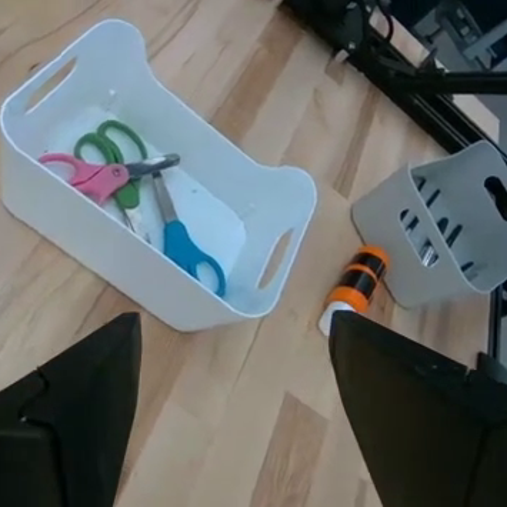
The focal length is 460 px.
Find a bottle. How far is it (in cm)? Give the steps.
Position in the image: (352, 293)
Endpoints: (339, 283), (369, 302)
Span in pixels = sqrt((369 - 339)**2 + (302 - 283)**2) = 36 px
Real span ~ 3.0 cm
Distance = focal length * real span / span in pixels = 460 * 3.0 / 36 = 38.3 cm
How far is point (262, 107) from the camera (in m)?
0.482
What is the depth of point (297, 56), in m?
0.549
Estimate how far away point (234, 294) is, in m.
0.353
